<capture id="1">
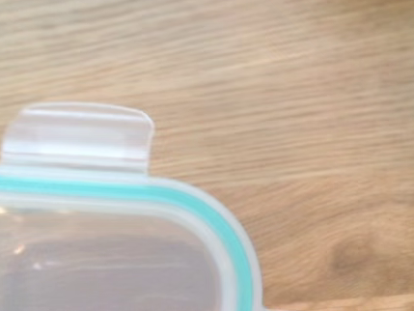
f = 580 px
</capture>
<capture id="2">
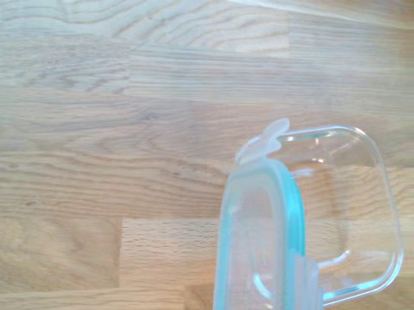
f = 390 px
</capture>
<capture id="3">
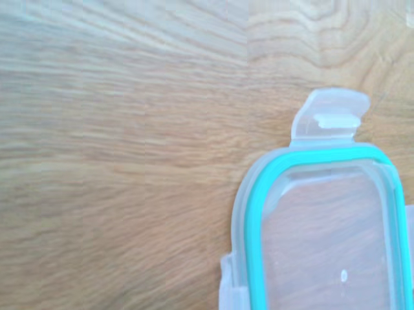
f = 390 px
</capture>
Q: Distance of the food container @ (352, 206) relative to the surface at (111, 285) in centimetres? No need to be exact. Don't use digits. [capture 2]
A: Twenty-two centimetres.
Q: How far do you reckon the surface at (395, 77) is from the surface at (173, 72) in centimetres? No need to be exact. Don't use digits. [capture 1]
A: Ten centimetres.
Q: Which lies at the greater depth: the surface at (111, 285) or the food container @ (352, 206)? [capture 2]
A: The food container @ (352, 206).
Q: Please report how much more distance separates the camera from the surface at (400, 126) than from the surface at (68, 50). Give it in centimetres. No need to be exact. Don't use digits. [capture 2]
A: Eight centimetres.
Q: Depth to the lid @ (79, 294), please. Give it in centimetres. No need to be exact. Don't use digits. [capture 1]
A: Twenty-five centimetres.
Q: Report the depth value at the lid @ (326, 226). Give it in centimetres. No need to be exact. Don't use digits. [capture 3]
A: Twenty centimetres.
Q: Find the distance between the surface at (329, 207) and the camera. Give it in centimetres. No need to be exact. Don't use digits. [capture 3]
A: Twenty centimetres.
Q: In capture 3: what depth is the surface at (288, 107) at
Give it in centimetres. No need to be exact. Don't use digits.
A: Nineteen centimetres.
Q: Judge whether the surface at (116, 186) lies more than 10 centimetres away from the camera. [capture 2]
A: Yes.
